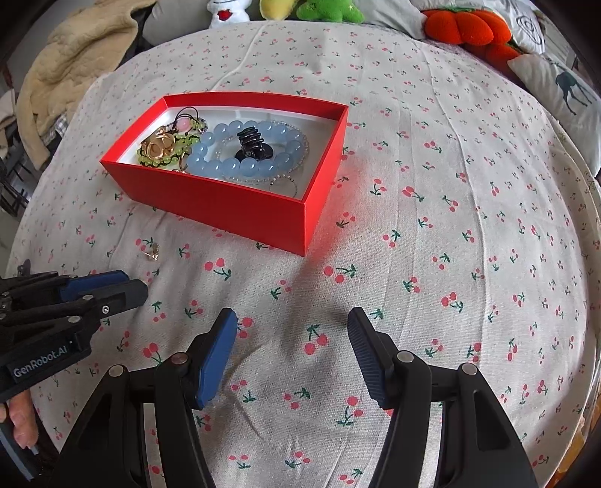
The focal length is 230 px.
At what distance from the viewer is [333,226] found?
15.3cm

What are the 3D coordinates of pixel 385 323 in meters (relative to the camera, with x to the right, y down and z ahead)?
(0.054, 0.041, 0.126)

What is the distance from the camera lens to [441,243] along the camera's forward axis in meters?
0.141

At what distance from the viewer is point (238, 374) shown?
115mm

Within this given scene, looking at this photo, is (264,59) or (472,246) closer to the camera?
(472,246)

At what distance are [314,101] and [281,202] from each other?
92 mm

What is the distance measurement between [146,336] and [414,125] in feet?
0.990

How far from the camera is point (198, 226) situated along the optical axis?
16.2 centimetres

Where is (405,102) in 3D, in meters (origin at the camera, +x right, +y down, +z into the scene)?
(0.135, -0.184, 0.212)

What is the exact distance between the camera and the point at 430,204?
15.5 centimetres

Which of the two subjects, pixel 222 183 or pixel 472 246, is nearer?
pixel 222 183

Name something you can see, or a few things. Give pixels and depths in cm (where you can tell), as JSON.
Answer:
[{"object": "red box", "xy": [233, 210], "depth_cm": 12.7}, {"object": "deer-print pillow", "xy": [564, 89]}, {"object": "beige blanket", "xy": [67, 67]}, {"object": "black hair clip", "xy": [253, 144], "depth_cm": 12.9}, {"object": "orange pumpkin cushion", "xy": [466, 24]}]

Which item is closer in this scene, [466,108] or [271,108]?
[271,108]

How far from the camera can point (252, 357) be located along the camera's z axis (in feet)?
0.398

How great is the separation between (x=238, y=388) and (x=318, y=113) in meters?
0.186

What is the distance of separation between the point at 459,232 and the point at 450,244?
0.015 metres

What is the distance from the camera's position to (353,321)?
10.8 centimetres

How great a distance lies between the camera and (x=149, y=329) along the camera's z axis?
0.131 m
